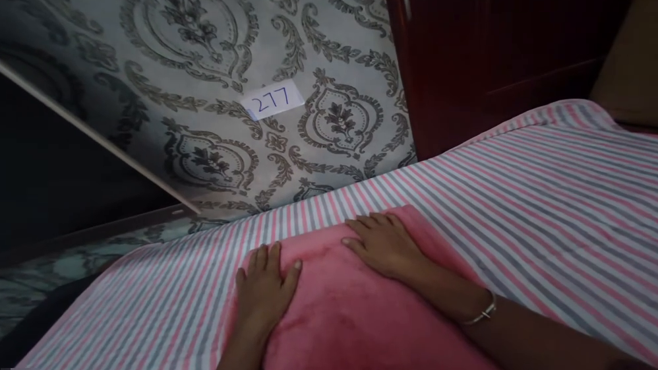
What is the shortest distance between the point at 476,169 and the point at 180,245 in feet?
2.751

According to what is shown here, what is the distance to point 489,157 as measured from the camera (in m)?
0.541

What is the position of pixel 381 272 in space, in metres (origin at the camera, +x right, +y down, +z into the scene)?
(0.075, 0.161, 0.325)

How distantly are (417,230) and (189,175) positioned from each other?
1.804 feet

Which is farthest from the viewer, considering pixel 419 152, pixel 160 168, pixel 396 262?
pixel 419 152

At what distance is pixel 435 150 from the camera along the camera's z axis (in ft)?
2.016

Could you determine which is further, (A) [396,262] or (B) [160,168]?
(B) [160,168]

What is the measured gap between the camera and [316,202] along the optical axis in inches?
23.45

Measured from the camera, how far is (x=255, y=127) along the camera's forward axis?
482 mm

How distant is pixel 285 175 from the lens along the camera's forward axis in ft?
1.968

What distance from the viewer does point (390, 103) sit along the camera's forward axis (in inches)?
19.67

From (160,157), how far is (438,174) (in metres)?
0.684

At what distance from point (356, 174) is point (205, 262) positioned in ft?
1.589

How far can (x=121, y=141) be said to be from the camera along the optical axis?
45.8 centimetres

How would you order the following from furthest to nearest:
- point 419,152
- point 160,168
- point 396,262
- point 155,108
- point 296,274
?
1. point 419,152
2. point 160,168
3. point 155,108
4. point 296,274
5. point 396,262

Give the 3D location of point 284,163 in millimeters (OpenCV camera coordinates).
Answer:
(-123, -78, 572)

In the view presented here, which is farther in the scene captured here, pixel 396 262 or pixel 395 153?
pixel 395 153

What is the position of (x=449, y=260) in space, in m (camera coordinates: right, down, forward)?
(0.171, 0.138, 0.321)

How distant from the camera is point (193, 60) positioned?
14.31 inches

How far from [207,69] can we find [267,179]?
14.00 inches

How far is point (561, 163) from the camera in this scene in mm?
465

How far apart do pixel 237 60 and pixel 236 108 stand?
118mm

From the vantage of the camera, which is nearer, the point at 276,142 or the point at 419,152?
the point at 276,142
